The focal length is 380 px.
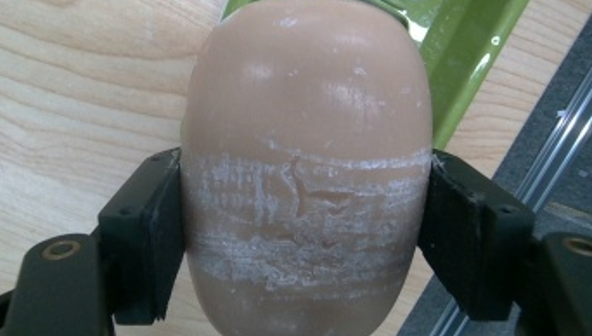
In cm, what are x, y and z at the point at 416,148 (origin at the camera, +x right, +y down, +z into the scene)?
(2.5, -0.4, 8.1)

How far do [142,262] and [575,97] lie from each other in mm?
1143

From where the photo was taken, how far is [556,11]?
170 millimetres

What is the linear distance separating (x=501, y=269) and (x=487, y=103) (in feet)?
0.416

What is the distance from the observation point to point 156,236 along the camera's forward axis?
0.069 metres

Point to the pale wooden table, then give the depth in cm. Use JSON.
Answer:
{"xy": [23, 68], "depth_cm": 14.8}

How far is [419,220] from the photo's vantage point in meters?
0.089

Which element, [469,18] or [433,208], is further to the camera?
[469,18]

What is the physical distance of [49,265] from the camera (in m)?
0.060

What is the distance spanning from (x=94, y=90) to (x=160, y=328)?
0.125m

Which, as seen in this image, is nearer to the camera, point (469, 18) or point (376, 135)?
point (376, 135)

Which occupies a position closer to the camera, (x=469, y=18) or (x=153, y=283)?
(x=153, y=283)

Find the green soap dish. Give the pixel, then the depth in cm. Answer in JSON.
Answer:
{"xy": [485, 33], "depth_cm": 13.5}

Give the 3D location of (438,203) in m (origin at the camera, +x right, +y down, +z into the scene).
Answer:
(0.032, 0.008, 0.087)

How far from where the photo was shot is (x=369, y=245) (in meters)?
0.081

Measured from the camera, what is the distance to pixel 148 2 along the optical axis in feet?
0.480

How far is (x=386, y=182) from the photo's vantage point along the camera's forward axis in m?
0.078

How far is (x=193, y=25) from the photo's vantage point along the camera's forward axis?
0.151m

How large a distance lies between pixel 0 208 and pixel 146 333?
94 millimetres
